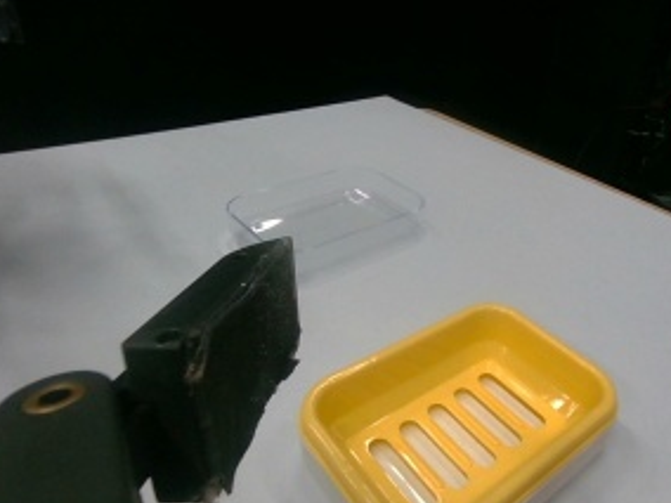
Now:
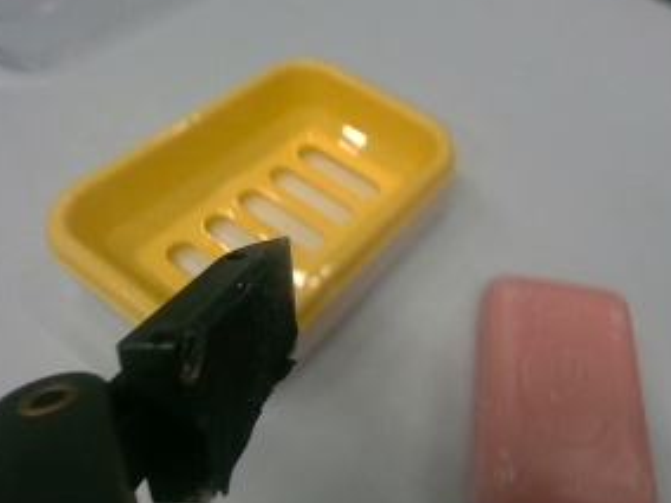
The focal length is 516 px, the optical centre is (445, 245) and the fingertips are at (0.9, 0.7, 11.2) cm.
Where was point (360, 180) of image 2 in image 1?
[529, 411]
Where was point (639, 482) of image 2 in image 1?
out of view
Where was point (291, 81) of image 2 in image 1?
[482, 319]
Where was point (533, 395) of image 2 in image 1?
out of view
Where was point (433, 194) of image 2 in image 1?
[595, 435]
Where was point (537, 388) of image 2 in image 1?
out of view
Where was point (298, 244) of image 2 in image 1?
[473, 459]
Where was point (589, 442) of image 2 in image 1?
out of view
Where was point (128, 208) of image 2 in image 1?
[351, 403]
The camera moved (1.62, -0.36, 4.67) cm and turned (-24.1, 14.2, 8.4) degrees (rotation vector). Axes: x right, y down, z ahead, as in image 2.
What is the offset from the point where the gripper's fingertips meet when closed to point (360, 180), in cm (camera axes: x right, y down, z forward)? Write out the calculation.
Same point in image 1: (529, 411)
Lens distortion: small
Corrected for the turn = (529, 411) rotated by (24.1, -14.2, -8.4) degrees = (405, 183)
Shift in x = 405 - 360 = 45 px
Pixels from centre = 405 - 445 = -40 px
Depth = (focal length · move right - pixels from centre · move ahead) / shift = (516 · 1.62 - (-40) · 4.67) / 45 = (835.92 - (-186.8)) / 45 = 1022.72 / 45 = 22.7 cm
Right of the camera = (x - centre x) · depth / focal length = (360 - 445) · 22.7 / 516 = -3.7 cm
Down from the camera = (y - centre y) · depth / focal length = (180 - 245) · 22.7 / 516 = -2.9 cm
Offset = (right, down, depth) - fingertips = (-3.7, -2.9, 22.7) - (0.9, 0.7, 11.2) = (-4.6, -3.6, 11.5) cm
If I closed now, would that point be between the fingertips? no
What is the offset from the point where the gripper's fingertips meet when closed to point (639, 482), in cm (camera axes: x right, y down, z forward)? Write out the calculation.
Same point in image 1: out of view, so can't triangulate
Estimated depth ≈ 14.9 cm
Right of the camera = (x - centre x) · depth / focal length = (639 - 445) · 14.9 / 516 = 5.6 cm
Down from the camera = (y - centre y) · depth / focal length = (482 - 245) · 14.9 / 516 = 6.8 cm
Offset = (right, down, depth) - fingertips = (5.6, 6.8, 14.9) - (0.9, 0.7, 11.2) = (4.7, 6.1, 3.7) cm
If I closed now, would that point be between the fingertips? no
